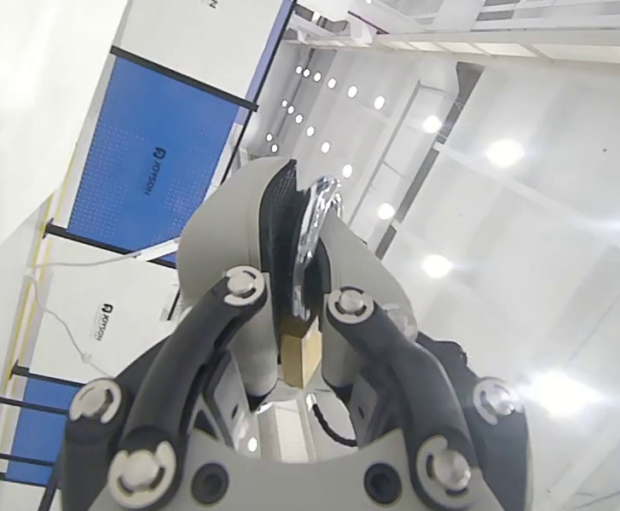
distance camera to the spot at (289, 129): 1427.9 cm.
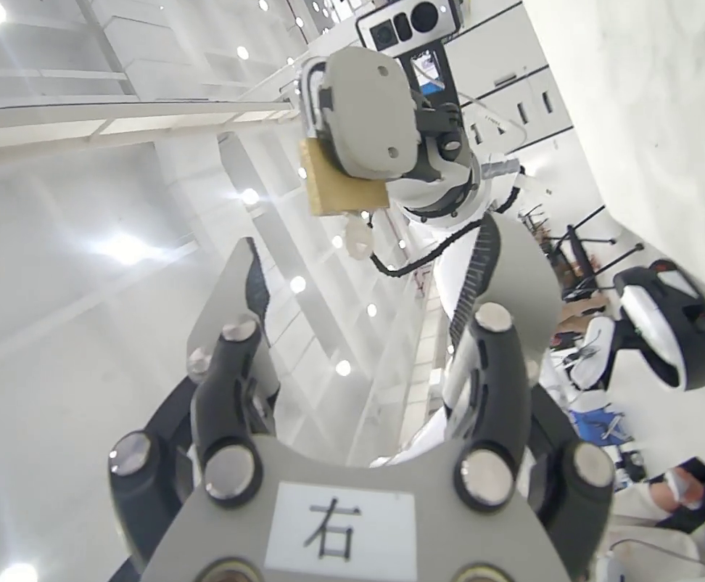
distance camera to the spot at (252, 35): 463.8 cm.
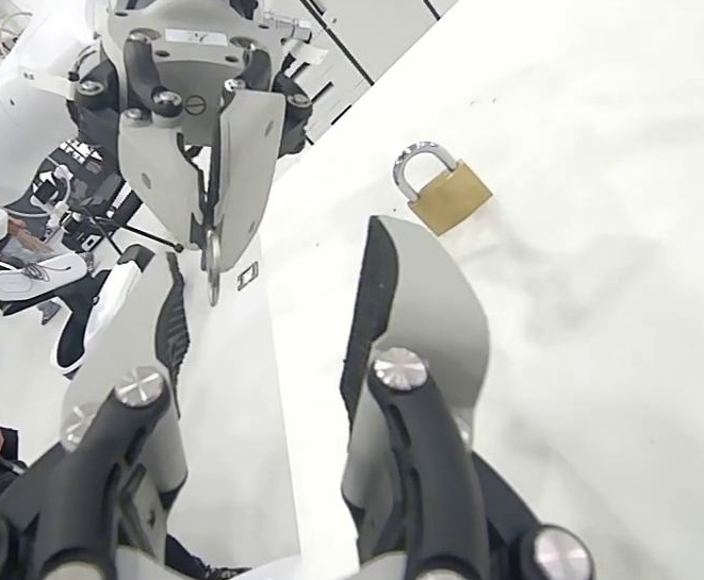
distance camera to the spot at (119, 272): 203.3 cm.
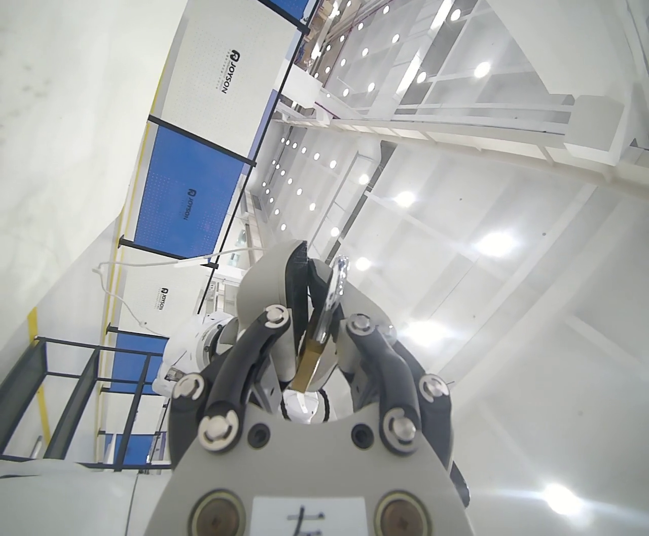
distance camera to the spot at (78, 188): 27.5 cm.
